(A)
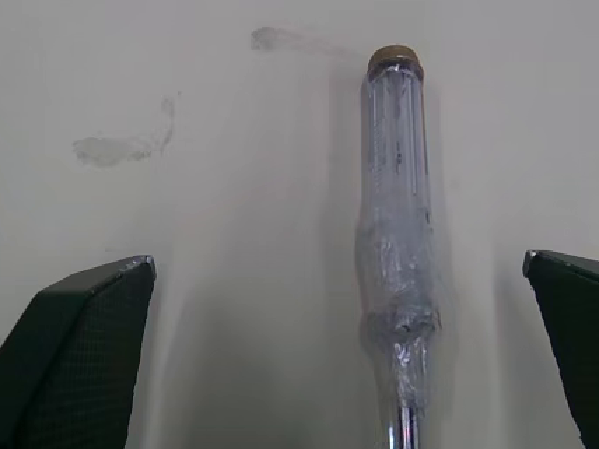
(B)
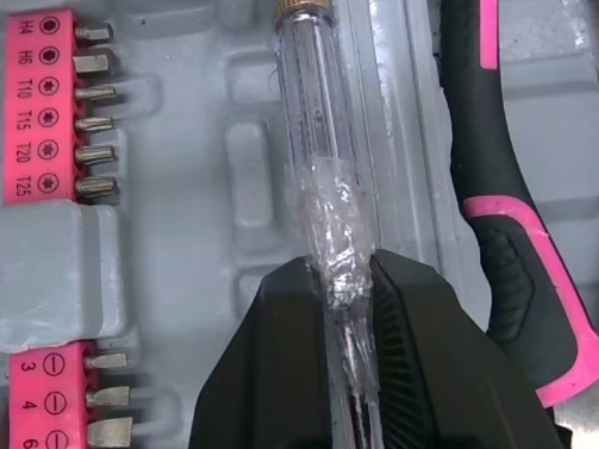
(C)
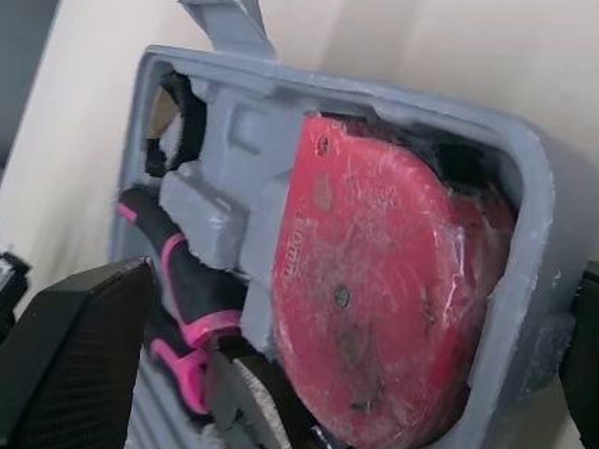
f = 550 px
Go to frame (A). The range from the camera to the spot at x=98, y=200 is 11.6 cm.
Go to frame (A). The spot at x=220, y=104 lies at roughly 12.9 cm from the camera.
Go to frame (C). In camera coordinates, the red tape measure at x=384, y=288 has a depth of 9.7 cm.
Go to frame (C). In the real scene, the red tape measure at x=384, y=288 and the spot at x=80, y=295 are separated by 5.0 cm, point to point.
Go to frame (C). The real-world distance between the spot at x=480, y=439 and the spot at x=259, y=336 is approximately 8.3 cm.
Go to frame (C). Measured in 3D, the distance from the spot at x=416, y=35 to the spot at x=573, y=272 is 8.2 cm.
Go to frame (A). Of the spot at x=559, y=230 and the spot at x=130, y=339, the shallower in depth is the spot at x=130, y=339.
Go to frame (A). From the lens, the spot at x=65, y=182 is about 11.8 cm away.
